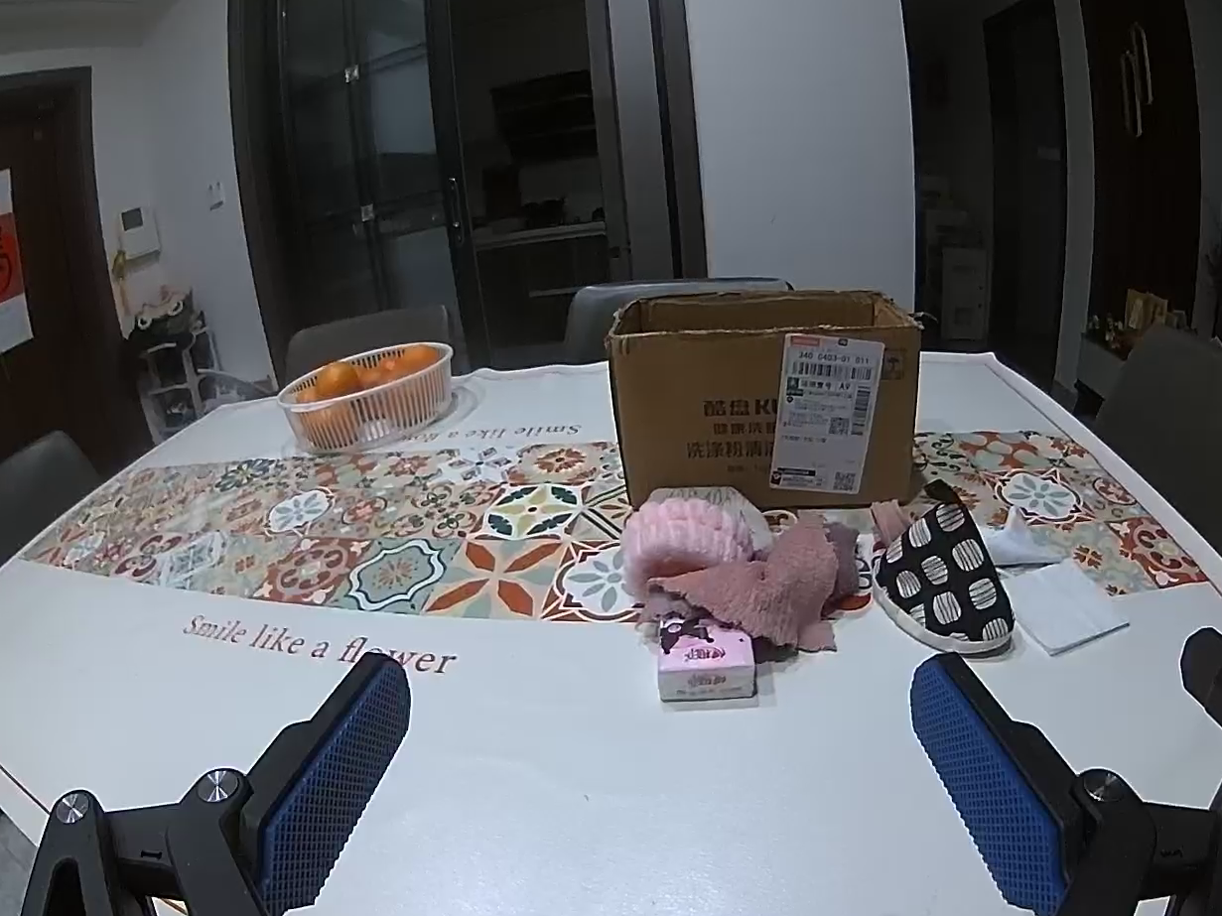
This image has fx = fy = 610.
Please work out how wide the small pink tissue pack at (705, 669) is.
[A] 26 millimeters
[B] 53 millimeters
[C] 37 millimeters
B

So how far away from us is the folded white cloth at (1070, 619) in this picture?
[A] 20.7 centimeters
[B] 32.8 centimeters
B

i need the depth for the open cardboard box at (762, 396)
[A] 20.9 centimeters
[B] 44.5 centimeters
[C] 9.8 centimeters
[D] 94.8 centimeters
B

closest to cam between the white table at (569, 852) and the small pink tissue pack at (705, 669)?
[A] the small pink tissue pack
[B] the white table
B

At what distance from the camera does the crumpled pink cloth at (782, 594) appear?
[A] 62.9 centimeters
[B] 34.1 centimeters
B

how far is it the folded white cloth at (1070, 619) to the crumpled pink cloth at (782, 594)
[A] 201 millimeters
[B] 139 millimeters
A

